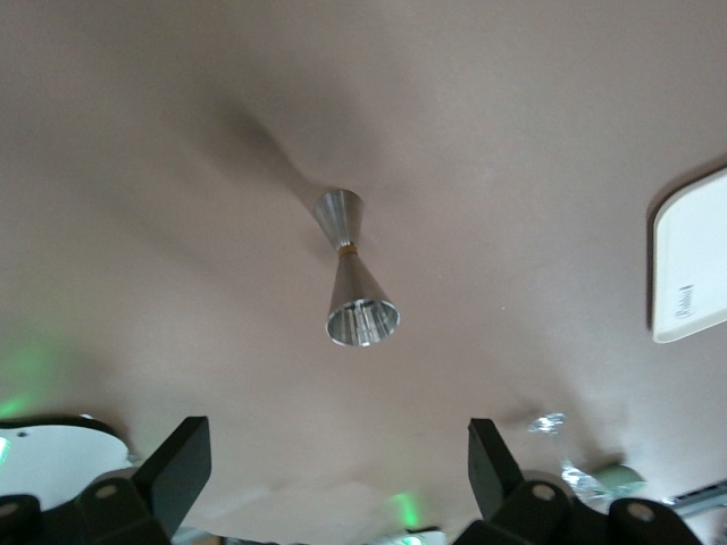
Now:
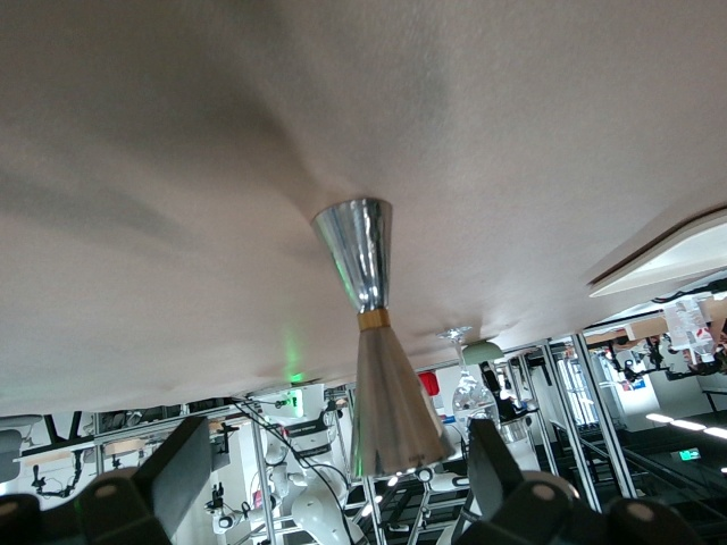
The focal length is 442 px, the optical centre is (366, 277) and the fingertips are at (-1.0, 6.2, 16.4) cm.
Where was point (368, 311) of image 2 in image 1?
[341, 248]
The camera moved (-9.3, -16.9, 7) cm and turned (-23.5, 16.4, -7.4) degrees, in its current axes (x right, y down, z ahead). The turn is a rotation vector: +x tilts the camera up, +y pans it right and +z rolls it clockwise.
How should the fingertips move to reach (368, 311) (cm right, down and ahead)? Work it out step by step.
Match in image 1: (341, 248)
Lens distortion: small
Without the rotation = (341, 248) rotated by (23.5, -16.4, 7.4) degrees = (213, 27)
Parallax in y = 27 - 311 = -284 px
Pixels from centre = 27 - 277 = -250 px
Depth = (focal length * move down - pixels from centre * move ahead) / parallax = (442 * (-16.9) - (-250) * 7) / (-284) = (-7469.8 - (-1750)) / (-284) = -5719.8 / (-284) = 20.1 cm
Right of the camera = (x - centre x) * depth / focal length = (368 - 366) * 20.1 / 442 = 0.1 cm
Down from the camera = (y - centre y) * depth / focal length = (311 - 277) * 20.1 / 442 = 1.5 cm
From the fingertips = (right, down, depth) - fingertips = (0.1, 1.5, 20.1) - (-1.0, 6.2, 16.4) = (1.1, -4.7, 3.7) cm
Between the fingers? no
